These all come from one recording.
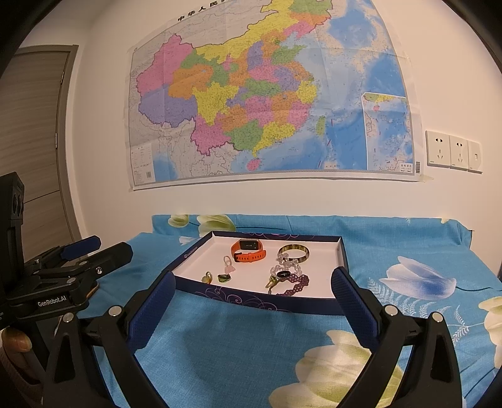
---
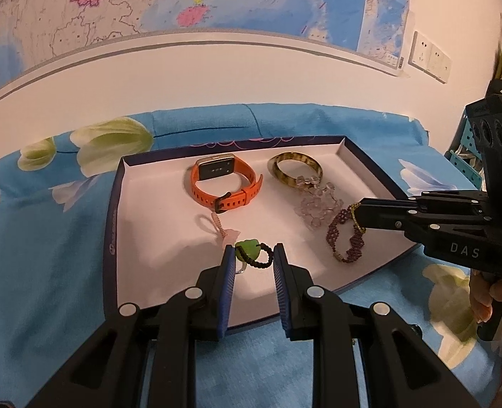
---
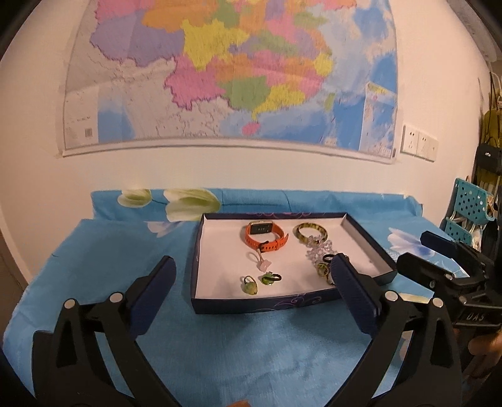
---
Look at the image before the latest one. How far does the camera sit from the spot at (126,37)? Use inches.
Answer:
about 7.0 in
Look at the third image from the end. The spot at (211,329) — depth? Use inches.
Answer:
about 8.4 in
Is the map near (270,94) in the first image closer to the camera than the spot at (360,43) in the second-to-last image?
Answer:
no
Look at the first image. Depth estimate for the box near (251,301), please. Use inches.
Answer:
about 9.7 in
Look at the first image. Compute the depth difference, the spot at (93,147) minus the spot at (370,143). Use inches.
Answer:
about 13.3 in
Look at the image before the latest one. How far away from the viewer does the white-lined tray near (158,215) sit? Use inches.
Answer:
about 7.5 in
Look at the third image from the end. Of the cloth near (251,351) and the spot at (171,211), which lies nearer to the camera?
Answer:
the cloth near (251,351)
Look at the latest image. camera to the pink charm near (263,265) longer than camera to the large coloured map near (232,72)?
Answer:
no
